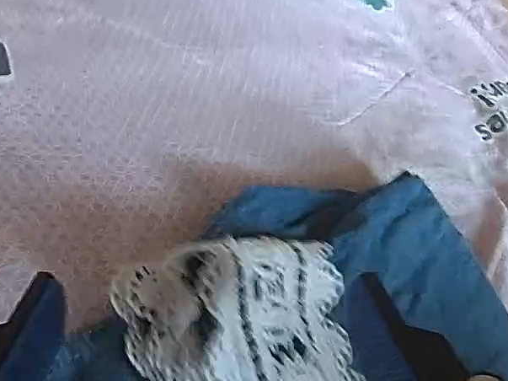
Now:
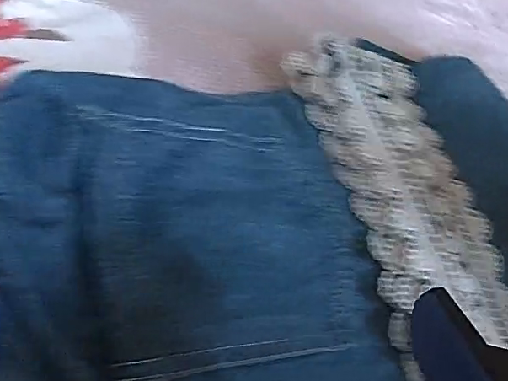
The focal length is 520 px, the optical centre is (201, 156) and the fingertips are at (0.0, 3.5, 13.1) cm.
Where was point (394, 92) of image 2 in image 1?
[309, 324]
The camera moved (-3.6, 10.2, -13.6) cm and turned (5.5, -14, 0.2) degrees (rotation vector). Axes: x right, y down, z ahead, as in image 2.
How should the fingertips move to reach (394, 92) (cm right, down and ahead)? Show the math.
Same point in image 1: (309, 324)
Lens distortion: noticeable, but triangulation still works here
Corrected for the turn = (309, 324) rotated by (-5.5, 14, -0.2) degrees = (460, 399)
Parallax in y = 399 − 92 = 307 px
Pixels from centre = 399 − 156 = 243 px
Depth = (focal length × move down − pixels from centre × move ahead) ÷ parallax = (520 × 10.2 − 243 × (-13.6)) ÷ 307 = (5304 − (-3304.8)) ÷ 307 = 8608.8 ÷ 307 = 28.0 cm
Right of the camera ≈ 11.0 cm
Down from the camera ≈ -3.6 cm
From the fingertips = (right, down, depth) − fingertips = (11.0, -3.6, 28.0) − (0.0, 3.5, 13.1) = (11.0, -7.1, 14.9) cm
Would the fingertips close on that exact spot? no
